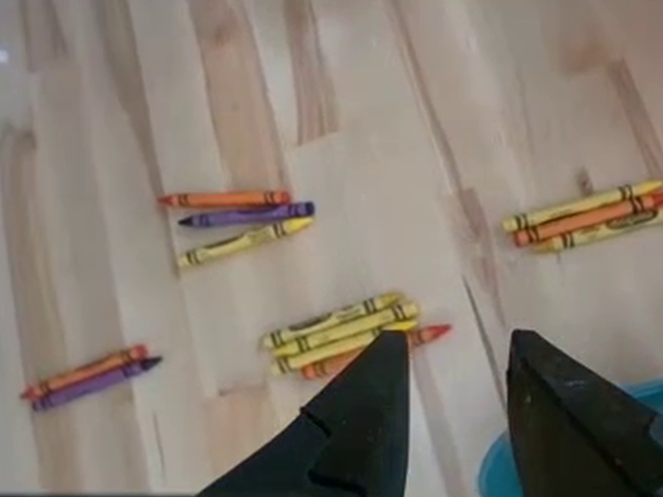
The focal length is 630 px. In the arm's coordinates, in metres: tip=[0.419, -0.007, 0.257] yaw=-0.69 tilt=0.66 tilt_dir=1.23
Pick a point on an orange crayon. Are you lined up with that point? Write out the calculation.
Orange crayon: at (424, 334)
Spot straight below the gripper: (546, 407)
Offset right in the picture ≈ -0.066 m
Offset up in the picture ≈ 0.041 m
Picture right, in the arm's axes = (cos(yaw), sin(yaw)) = (cos(-0.69), sin(-0.69)) = (0.771, -0.637)
Picture up, in the arm's axes = (-sin(yaw), cos(yaw)) = (0.637, 0.771)
Move = offset right × picture right + offset up × picture up = -0.066 × (0.771, -0.637) + 0.041 × (0.637, 0.771) = (-0.025, 0.074) m
Goal = tip + move = (0.419, -0.007) + (-0.025, 0.074) = (0.394, 0.067) m
Distance to move = √((-0.025)² + 0.074²) = 0.078 m
Lined up (within 0.02 m)? 0.078 ≥ 0.02, so no
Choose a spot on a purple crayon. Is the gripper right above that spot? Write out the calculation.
Purple crayon: at (247, 216)
Spot straight below the gripper: (546, 407)
Offset right in the picture ≈ -0.180 m
Offset up in the picture ≈ 0.118 m
Picture right, in the arm's axes = (cos(yaw), sin(yaw)) = (cos(-0.69), sin(-0.69)) = (0.771, -0.637)
Picture up, in the arm's axes = (-sin(yaw), cos(yaw)) = (0.637, 0.771)
Move = offset right × picture right + offset up × picture up = -0.180 × (0.771, -0.637) + 0.118 × (0.637, 0.771) = (-0.064, 0.206) m
Goal = tip + move = (0.419, -0.007) + (-0.064, 0.206) = (0.355, 0.199) m
Distance to move = √((-0.064)² + 0.206²) = 0.216 m
Lined up (within 0.02 m)? 0.216 ≥ 0.02, so no
